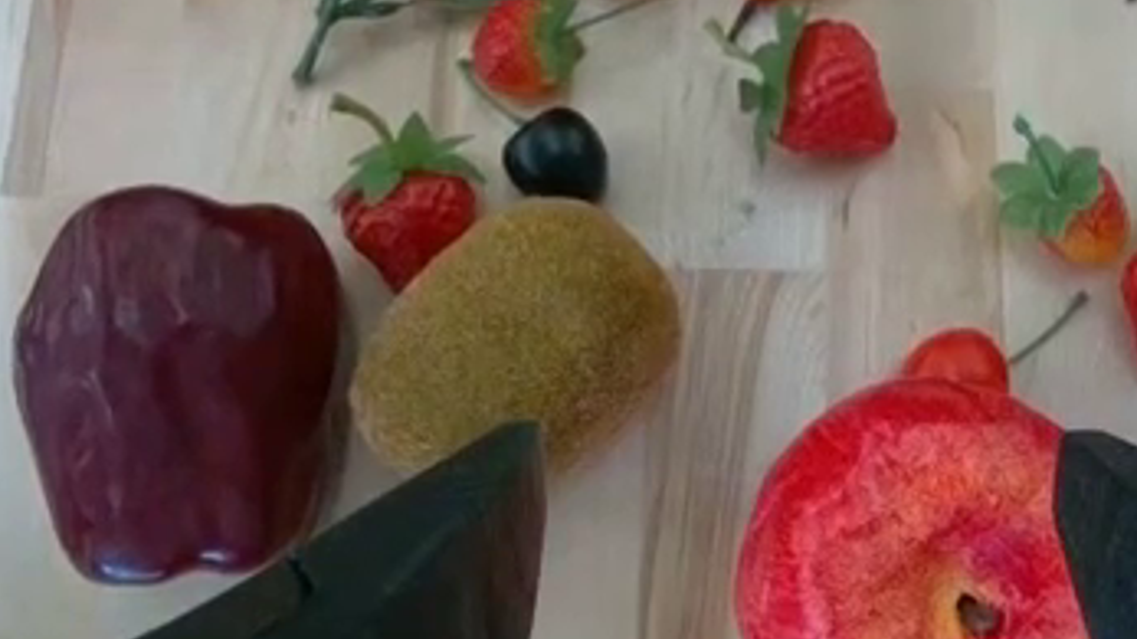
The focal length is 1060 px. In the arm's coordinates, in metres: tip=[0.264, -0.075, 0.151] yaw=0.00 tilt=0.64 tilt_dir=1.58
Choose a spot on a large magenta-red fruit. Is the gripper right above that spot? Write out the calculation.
Large magenta-red fruit: pixel (922, 571)
Spot straight below the gripper: (768, 531)
Error right in the image ≈ 0.026 m
Error up in the image ≈ -0.008 m
Image right, in the arm's axes = (cos(yaw), sin(yaw)) = (cos(0.00), sin(0.00)) = (1.000, 0.000)
Image up, in the arm's axes = (-sin(yaw), cos(yaw)) = (0.000, 1.000)
Move = error right × image right + error up × image up = 0.026 × (1.000, 0.000) + (-0.008) × (0.000, 1.000) = (0.026, -0.008) m
Goal = tip + move = (0.264, -0.075) + (0.026, -0.008) = (0.290, -0.083) m
Distance to move = √(0.026² + (-0.008)²) = 0.027 m
Lined up (within 0.02 m)? 0.027 ≥ 0.02, so no
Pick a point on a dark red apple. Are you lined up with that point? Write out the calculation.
Dark red apple: pixel (175, 375)
Spot straight below the gripper: (768, 531)
Error right in the image ≈ -0.116 m
Error up in the image ≈ 0.030 m
Image right, in the arm's axes = (cos(yaw), sin(yaw)) = (cos(0.00), sin(0.00)) = (1.000, 0.000)
Image up, in the arm's axes = (-sin(yaw), cos(yaw)) = (0.000, 1.000)
Move = error right × image right + error up × image up = -0.116 × (1.000, 0.000) + 0.030 × (0.000, 1.000) = (-0.116, 0.030) m
Goal = tip + move = (0.264, -0.075) + (-0.116, 0.030) = (0.148, -0.045) m
Distance to move = √((-0.116)² + 0.030²) = 0.120 m
Lined up (within 0.02 m)? 0.120 ≥ 0.02, so no
